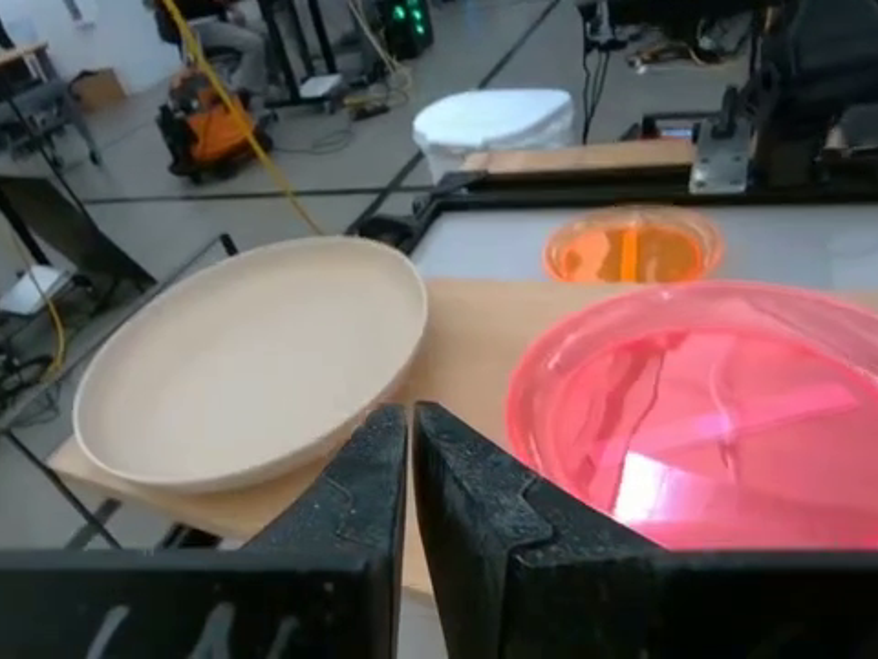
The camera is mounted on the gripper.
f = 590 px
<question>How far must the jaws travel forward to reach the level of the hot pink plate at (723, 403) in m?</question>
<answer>The remaining forward travel before the fingers are even with the hot pink plate at (723, 403) is 0.122 m.</answer>
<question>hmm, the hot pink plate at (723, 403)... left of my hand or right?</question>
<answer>In the photo, the hot pink plate at (723, 403) is found to the right of the gripper.</answer>
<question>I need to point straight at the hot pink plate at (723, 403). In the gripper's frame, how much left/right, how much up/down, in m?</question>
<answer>To center the hot pink plate at (723, 403) on the tool axis, the gripper moves 0.141 m to the right and 0.054 m down.</answer>
